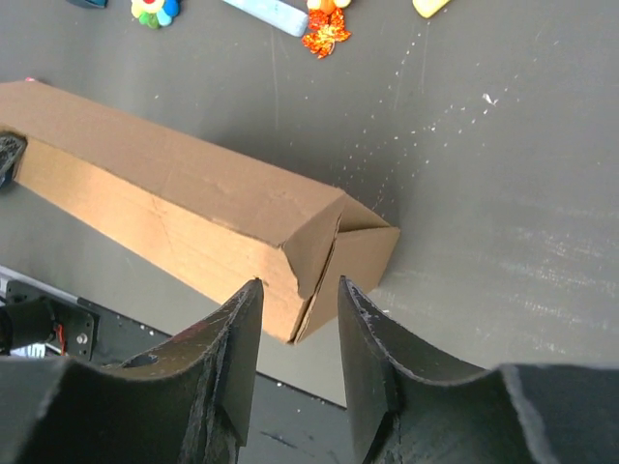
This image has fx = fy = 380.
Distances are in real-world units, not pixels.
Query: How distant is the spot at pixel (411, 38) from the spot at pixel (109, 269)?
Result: 45.5 centimeters
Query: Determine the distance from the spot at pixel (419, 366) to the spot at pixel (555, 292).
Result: 29.6 centimeters
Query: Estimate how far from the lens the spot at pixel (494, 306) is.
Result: 32.3 centimeters
